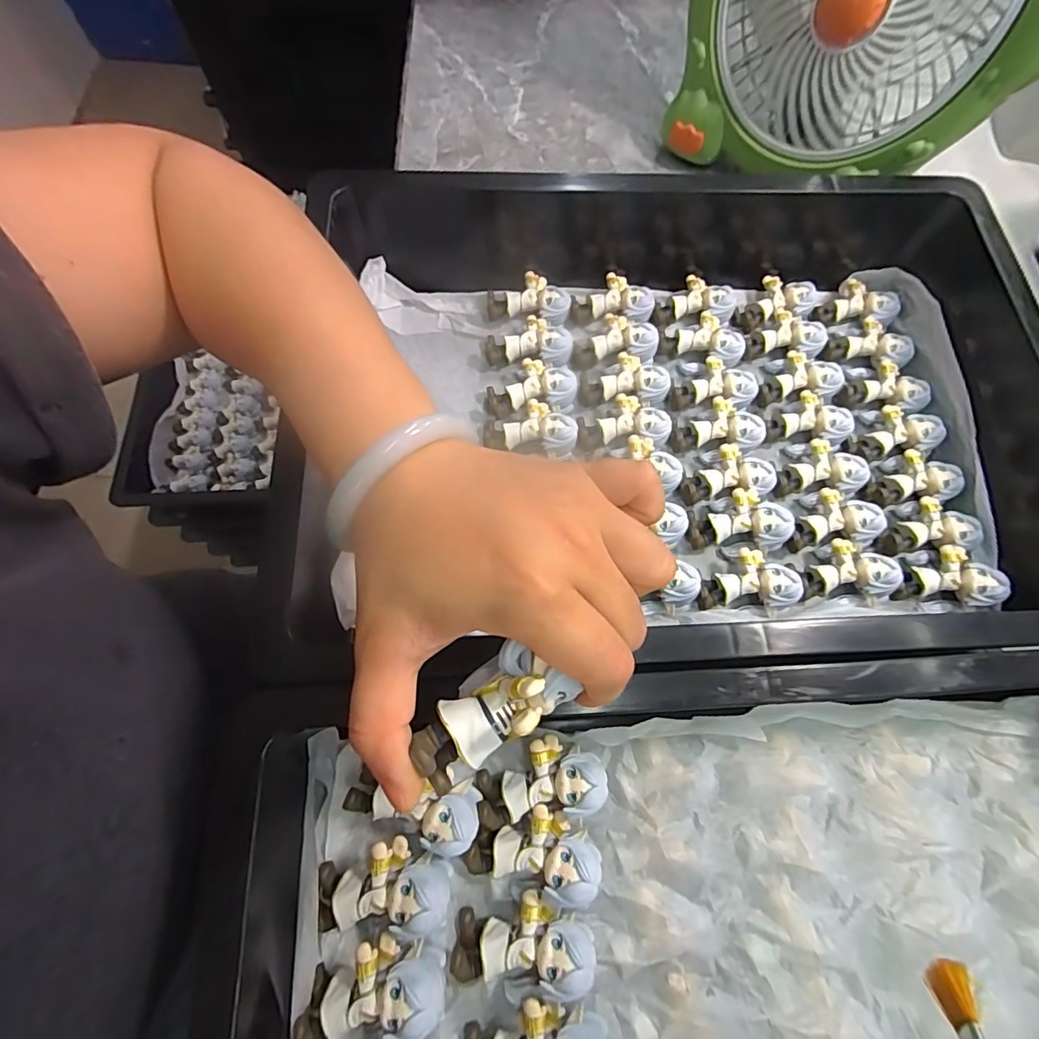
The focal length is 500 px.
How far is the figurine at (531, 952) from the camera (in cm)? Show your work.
Opposite edges: (450, 955), (596, 955)
Physical size ≈ 6.7 cm
Apparent size = 596 - 450 = 146 px
Distance from the camera = focal length * physical size / apparent size = 500 * 6.7 / 146 = 22.9 cm
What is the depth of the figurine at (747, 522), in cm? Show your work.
Opposite edges: (691, 521), (795, 522)
Physical size ≈ 6.7 cm
Apparent size = sqrt((795 - 691)^2 + (522 - 521)^2) = 104 px
Distance from the camera = focal length * physical size / apparent size = 500 * 6.7 / 104 = 32.2 cm
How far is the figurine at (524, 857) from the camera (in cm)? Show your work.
Opposite edges: (474, 844), (598, 890)
Physical size ≈ 6.3 cm
Apparent size = sqrt((598 - 474)^2 + (890 - 844)^2) = 132 px
Distance from the camera = focal length * physical size / apparent size = 500 * 6.3 / 132 = 23.9 cm
